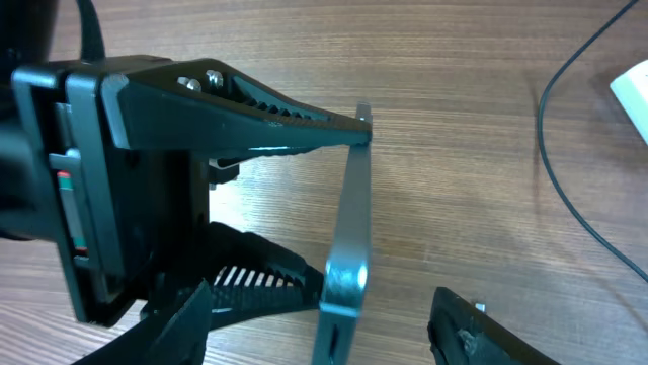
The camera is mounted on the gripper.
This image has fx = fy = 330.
Figure out if the end effector must move up or down in its own image frame to point at the white adapter.
[a] up
[b] down
=> a
Relative to the TCP, is the white adapter off to the right?
[a] No
[b] Yes
=> b
